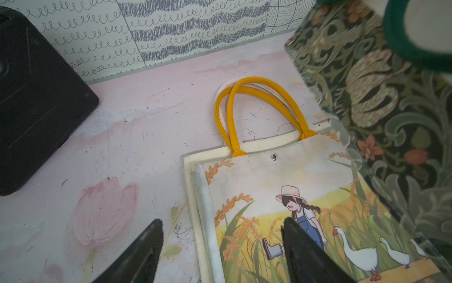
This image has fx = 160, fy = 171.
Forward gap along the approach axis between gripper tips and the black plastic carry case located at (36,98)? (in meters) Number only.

0.213

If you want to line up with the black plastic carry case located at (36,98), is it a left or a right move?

left

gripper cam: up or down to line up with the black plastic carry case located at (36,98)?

up

